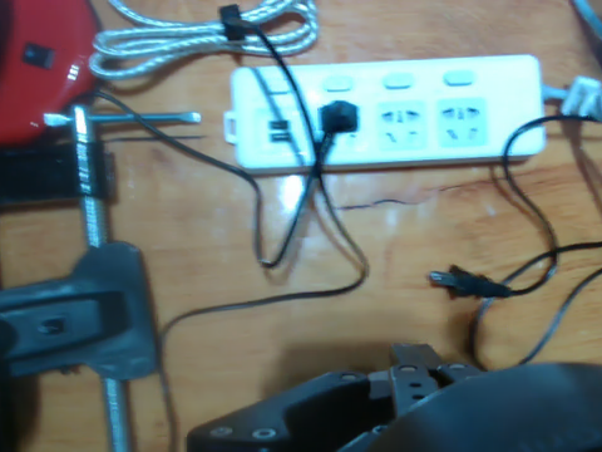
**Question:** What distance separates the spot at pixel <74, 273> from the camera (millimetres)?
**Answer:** The camera is 383mm from the spot at pixel <74, 273>.

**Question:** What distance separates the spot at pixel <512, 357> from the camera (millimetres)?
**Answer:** The camera is 415mm from the spot at pixel <512, 357>.

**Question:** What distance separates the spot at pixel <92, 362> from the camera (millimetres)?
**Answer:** The camera is 384mm from the spot at pixel <92, 362>.

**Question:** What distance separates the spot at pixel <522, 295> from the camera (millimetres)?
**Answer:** The camera is 417mm from the spot at pixel <522, 295>.

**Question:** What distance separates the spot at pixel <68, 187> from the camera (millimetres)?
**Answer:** The camera is 391mm from the spot at pixel <68, 187>.

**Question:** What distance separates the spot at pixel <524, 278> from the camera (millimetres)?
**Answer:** The camera is 417mm from the spot at pixel <524, 278>.

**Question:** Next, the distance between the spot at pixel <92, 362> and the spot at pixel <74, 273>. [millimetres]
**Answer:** Around 61mm, point to point.

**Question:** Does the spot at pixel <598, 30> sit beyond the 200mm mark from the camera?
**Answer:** Yes.

